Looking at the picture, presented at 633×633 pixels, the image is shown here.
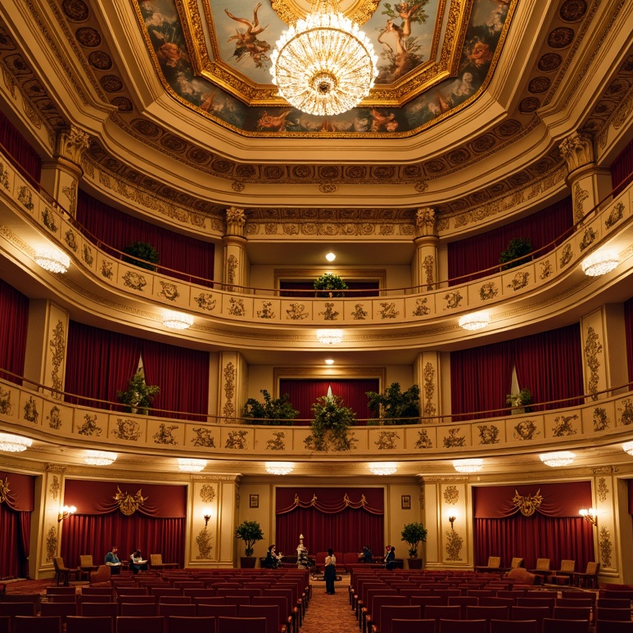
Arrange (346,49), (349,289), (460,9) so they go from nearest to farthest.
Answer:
(346,49), (460,9), (349,289)

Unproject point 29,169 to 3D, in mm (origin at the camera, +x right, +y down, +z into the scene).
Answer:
(-7289, -3722, 19078)

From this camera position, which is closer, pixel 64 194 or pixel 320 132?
pixel 64 194

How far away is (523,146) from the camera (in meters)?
22.6

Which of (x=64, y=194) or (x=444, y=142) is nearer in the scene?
(x=64, y=194)

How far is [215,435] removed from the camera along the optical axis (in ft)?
75.1

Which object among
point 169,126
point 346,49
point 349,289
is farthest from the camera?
point 349,289

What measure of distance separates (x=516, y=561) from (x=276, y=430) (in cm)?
792

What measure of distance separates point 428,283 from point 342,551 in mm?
9340

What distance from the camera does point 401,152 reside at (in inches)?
971

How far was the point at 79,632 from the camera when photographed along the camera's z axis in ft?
25.5

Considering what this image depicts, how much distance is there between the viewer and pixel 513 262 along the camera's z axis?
73.1 feet

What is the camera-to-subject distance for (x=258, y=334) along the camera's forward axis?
2489cm

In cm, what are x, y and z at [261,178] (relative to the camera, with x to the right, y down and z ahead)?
(-189, -478, 2585)

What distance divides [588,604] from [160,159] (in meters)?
18.3

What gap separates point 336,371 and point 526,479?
25.5 ft

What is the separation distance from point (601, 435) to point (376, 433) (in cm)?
747

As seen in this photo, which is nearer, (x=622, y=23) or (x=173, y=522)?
(x=622, y=23)

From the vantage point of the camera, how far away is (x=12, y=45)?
1660cm

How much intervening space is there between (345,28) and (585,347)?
10.6 metres

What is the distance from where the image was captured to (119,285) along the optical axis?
21.3 m

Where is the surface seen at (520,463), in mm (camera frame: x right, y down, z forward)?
(5892, 4249, 21907)

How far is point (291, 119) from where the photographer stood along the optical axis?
2409cm
